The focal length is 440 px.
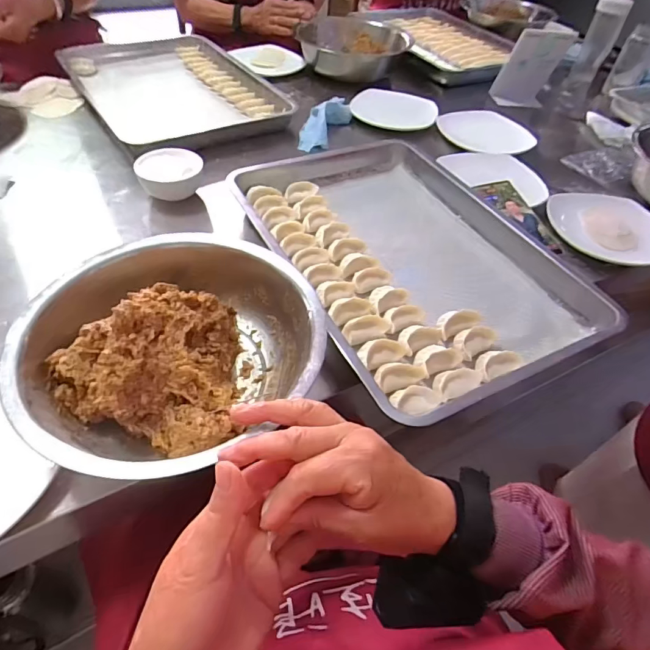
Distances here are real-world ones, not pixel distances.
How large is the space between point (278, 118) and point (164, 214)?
0.30m

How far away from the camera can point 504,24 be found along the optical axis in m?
1.08

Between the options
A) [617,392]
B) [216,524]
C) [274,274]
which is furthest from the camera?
[617,392]

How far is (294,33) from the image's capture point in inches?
37.76

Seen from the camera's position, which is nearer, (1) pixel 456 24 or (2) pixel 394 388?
(2) pixel 394 388

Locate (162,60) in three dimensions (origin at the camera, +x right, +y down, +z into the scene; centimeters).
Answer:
(-36.0, -58.6, 96.6)

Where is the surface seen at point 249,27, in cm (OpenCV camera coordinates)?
(-18.2, -71.1, 104.2)

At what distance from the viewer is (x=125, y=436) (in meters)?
0.43

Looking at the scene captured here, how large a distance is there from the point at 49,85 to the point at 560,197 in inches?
37.27

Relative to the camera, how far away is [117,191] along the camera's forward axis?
0.67m

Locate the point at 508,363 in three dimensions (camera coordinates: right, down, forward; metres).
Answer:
(0.196, 0.041, 0.466)

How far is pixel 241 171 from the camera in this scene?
648mm

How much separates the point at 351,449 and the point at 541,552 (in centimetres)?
13.4

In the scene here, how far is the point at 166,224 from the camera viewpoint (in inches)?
25.20

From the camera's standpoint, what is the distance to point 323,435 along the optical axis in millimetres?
261

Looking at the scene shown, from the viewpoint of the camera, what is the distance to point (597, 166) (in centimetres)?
74.7

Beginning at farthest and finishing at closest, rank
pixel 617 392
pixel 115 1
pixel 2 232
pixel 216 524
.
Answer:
pixel 115 1
pixel 617 392
pixel 2 232
pixel 216 524

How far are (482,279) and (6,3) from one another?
38.31 inches

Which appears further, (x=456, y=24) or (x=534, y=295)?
(x=456, y=24)

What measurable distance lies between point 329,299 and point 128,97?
2.146ft

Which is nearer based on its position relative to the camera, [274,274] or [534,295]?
[274,274]

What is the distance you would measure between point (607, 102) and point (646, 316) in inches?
23.96

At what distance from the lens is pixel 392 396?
1.481 feet
